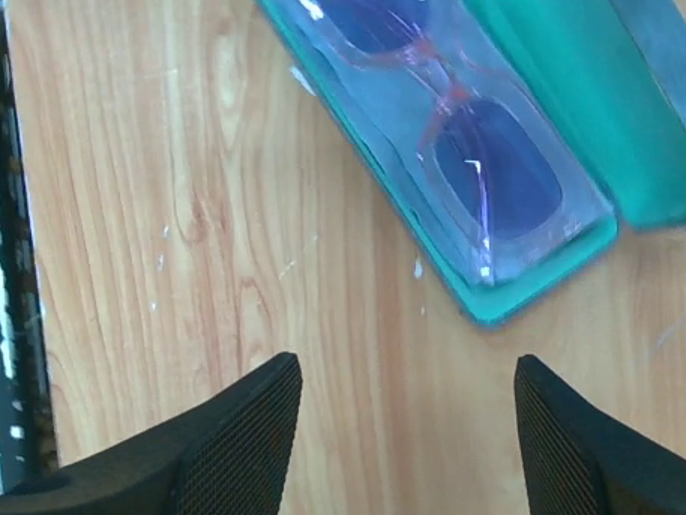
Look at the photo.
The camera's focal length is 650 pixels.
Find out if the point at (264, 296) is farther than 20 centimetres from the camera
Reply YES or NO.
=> YES
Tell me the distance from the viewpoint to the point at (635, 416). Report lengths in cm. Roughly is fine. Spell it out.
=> twenty-four centimetres
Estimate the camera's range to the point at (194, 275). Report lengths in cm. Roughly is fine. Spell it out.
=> twenty-five centimetres
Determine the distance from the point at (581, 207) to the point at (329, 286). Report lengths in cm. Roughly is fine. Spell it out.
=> ten centimetres
